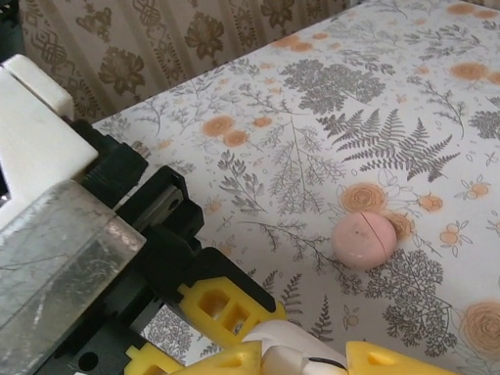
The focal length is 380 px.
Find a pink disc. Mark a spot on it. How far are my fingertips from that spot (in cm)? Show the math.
Where the fingertips would meet: pixel (305, 360), depth ≈ 9.3 cm
Pink disc: pixel (366, 239), depth ≈ 28.4 cm
Ahead = object depth − fingertip depth = 28.4 − 9.3 = 19.1 cm
Right of the fingertips ≈ 4.8 cm
Down from the fingertips ≈ -1.8 cm
Total distance = √(ahead² + right² + down²) = √(19.1² + 4.8² + (-1.8)²) = 19.8 cm
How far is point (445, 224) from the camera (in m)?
0.307
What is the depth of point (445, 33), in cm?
52.3
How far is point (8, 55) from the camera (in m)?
0.127
